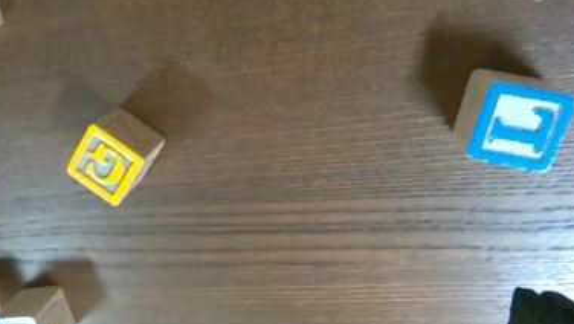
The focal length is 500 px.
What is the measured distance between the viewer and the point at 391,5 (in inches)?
8.53

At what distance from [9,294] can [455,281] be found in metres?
0.26

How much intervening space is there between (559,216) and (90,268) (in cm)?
24.4

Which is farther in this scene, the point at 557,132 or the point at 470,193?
the point at 470,193

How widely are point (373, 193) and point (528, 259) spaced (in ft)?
0.26

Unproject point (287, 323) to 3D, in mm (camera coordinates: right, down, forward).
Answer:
(-1, 89, 280)

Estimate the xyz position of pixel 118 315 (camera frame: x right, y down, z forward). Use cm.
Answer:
(-10.2, 9.3, 29.2)

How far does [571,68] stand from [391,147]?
79 mm

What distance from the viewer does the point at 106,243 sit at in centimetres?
27.5

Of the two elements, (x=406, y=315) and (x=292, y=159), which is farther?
(x=406, y=315)

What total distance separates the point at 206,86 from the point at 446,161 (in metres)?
0.12

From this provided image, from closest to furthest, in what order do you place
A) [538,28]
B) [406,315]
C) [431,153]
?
1. [538,28]
2. [431,153]
3. [406,315]

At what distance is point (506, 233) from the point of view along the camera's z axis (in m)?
0.25

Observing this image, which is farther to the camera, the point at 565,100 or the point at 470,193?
the point at 470,193

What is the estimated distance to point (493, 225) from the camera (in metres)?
0.25

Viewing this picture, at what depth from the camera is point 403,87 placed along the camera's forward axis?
22.8 cm

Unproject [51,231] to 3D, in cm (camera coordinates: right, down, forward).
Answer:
(-13.8, 4.1, 27.7)

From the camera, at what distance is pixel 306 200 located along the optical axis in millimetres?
253

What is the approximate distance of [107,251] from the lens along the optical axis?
277 mm

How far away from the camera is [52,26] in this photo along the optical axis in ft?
0.78

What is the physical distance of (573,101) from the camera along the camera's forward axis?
19.2 centimetres

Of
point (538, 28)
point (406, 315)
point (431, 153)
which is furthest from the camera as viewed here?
point (406, 315)

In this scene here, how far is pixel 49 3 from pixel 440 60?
18.8cm
